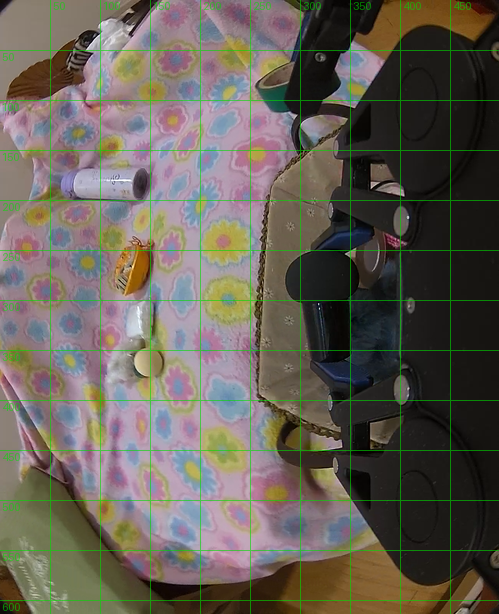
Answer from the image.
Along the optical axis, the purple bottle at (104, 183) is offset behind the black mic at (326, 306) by 323 mm.
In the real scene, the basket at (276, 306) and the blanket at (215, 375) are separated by 97 mm, point to point.
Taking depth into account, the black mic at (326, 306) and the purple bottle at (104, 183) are 503 mm apart.
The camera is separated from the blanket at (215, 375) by 292 mm.
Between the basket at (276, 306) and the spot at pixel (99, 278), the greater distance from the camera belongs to the spot at pixel (99, 278).
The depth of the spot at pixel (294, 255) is 287 mm.
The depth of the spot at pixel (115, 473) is 397 mm.
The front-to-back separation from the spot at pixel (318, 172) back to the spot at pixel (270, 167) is 42 mm.
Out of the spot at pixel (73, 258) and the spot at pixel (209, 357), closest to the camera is the spot at pixel (209, 357).
